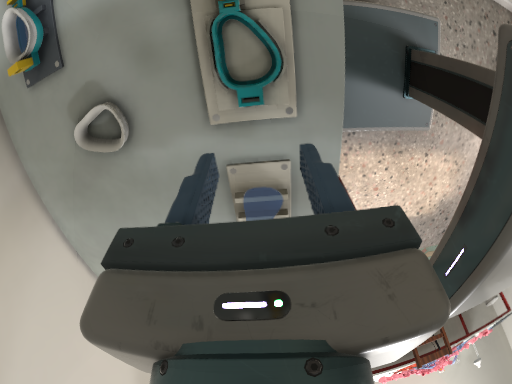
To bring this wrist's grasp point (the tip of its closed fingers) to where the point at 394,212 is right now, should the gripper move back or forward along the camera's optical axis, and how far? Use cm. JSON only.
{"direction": "back", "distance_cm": 9.0}

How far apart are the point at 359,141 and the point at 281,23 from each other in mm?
980

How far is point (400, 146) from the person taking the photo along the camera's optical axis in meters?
0.998

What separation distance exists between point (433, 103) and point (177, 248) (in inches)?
28.22

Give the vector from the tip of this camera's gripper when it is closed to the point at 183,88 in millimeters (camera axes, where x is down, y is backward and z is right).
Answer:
(-64, -12, -62)

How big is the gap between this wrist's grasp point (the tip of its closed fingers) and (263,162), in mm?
52

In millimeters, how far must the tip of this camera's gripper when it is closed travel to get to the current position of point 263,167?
54

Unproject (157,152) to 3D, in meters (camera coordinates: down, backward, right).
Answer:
(-0.038, -0.210, -0.095)

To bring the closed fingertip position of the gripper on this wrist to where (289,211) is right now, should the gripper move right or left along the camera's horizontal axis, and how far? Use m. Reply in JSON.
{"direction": "right", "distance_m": 0.034}

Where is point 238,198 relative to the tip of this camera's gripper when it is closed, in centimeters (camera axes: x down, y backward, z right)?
(2.9, -6.2, -1.8)

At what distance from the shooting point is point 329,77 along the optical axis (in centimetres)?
16.9

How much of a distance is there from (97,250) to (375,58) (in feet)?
2.729

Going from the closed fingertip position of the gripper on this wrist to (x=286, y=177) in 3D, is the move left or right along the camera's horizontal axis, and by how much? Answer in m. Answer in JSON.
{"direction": "right", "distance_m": 0.028}

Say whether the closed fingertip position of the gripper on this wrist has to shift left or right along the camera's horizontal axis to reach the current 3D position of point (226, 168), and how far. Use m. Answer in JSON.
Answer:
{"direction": "left", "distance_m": 0.030}

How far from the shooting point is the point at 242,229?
0.076 m

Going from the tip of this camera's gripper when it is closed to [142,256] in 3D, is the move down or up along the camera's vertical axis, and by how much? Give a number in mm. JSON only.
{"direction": "down", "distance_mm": 44}

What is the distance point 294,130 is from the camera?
0.198m

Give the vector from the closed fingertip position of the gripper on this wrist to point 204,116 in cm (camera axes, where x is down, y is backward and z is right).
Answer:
(-4.3, -2.8, -4.6)

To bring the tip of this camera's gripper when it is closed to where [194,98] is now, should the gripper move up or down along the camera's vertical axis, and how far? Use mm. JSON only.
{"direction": "up", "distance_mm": 56}

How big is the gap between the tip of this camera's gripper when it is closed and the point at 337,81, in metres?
0.096
